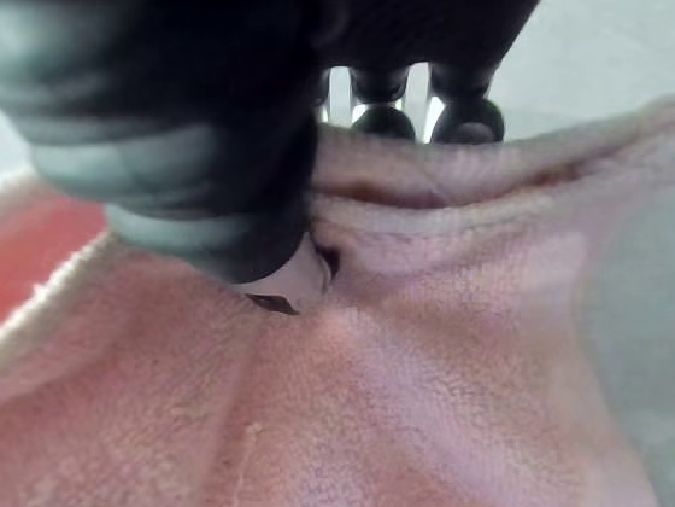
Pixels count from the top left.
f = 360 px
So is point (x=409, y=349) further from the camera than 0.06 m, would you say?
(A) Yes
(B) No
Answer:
A
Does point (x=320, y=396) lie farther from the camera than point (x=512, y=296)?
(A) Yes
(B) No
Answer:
B
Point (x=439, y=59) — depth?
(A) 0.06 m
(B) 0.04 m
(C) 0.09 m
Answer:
C
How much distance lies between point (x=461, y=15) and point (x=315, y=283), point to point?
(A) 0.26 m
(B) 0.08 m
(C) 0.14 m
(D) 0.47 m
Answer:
B
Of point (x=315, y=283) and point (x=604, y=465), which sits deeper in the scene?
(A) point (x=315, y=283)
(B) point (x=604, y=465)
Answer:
B
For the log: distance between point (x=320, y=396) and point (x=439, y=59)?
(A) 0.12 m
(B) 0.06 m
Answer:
A
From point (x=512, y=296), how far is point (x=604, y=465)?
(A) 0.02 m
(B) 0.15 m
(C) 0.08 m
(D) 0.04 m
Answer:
C
